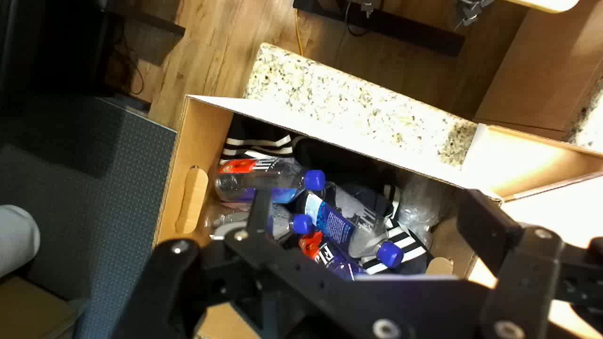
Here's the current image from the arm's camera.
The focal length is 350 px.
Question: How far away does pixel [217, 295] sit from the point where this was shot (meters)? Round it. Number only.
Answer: 0.12

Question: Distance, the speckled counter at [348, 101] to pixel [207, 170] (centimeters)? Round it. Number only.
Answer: 28

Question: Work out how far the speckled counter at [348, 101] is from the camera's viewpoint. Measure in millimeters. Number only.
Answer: 641

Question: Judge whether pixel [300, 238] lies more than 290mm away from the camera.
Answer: Yes.

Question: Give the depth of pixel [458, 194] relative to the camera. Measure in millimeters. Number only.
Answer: 535

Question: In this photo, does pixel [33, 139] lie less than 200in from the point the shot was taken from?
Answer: Yes.

